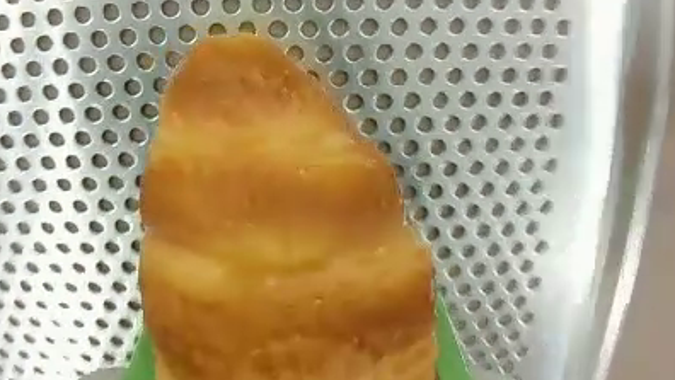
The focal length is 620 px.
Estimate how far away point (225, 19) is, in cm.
15.9
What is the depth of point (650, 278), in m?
0.192
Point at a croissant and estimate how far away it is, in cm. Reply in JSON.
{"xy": [285, 271], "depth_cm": 9.7}
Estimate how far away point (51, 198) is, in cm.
17.4
